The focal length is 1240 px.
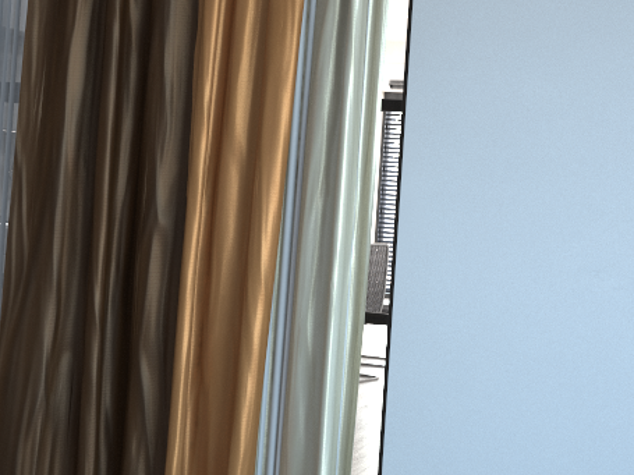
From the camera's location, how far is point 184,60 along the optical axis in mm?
2802

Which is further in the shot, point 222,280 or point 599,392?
point 222,280

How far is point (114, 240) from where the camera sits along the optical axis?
9.40ft

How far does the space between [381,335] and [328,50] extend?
72 centimetres

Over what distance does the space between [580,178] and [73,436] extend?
1269mm

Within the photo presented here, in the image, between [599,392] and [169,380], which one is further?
[169,380]

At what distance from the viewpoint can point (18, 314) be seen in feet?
9.26

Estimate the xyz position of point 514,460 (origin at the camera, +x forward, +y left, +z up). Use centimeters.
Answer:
(265, -42, -48)

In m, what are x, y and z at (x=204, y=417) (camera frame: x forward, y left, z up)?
(2.79, 0.25, -0.40)

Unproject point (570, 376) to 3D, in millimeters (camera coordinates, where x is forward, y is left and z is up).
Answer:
(2603, -537, -296)

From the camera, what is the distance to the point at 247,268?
8.86 ft

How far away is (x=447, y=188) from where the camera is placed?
2686 millimetres

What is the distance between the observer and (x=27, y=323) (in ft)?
9.25

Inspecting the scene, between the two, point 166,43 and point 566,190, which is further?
point 166,43

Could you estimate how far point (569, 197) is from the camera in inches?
102

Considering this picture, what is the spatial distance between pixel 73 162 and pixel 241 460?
0.77 m

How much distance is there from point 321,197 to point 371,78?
28 cm

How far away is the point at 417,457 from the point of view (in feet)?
8.92

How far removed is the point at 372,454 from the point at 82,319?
75 centimetres

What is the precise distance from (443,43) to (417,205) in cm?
36

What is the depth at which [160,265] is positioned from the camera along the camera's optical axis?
2.80 meters
